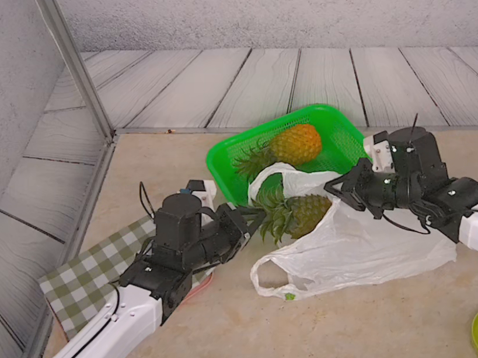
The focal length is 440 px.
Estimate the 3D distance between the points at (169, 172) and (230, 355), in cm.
50.2
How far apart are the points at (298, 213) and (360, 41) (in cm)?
48.7
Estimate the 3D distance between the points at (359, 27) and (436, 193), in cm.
57.4
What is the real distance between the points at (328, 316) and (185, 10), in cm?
74.1
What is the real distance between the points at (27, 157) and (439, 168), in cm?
80.4
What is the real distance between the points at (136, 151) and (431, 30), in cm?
82.8
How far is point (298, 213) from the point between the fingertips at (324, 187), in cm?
7.4
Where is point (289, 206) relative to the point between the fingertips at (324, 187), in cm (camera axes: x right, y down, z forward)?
-6.5, 3.7, 1.9
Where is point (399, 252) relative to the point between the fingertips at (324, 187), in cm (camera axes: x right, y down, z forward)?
13.9, 12.0, 1.3
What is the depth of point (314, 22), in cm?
103.1
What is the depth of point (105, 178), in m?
1.15
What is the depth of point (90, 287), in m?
0.94
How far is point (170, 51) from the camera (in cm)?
108.8
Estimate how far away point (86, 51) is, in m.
1.07
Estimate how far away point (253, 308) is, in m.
0.91
